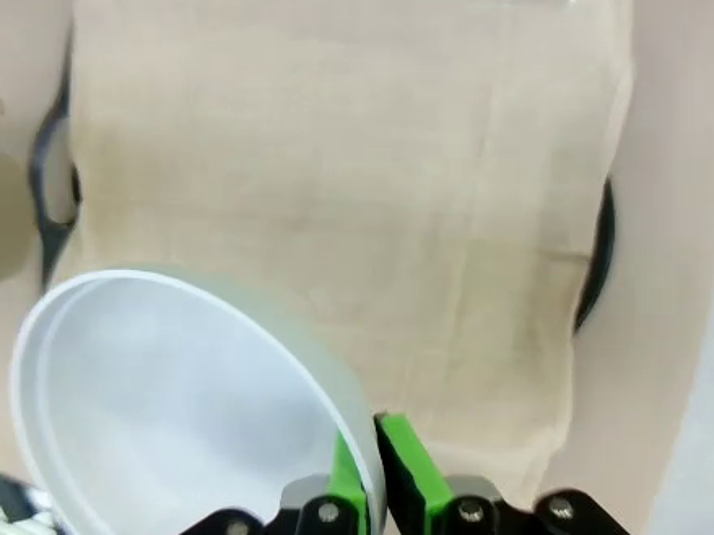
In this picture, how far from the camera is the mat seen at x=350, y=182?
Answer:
391 millimetres
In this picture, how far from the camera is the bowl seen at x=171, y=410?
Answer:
176 millimetres
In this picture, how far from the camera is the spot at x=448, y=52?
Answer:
367 millimetres
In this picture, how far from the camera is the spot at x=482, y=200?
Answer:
376 millimetres
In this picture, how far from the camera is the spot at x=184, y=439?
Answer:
179 millimetres
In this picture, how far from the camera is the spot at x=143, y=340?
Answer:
167 millimetres
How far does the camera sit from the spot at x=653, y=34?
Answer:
343 millimetres
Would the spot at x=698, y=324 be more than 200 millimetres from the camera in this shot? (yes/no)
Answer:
yes
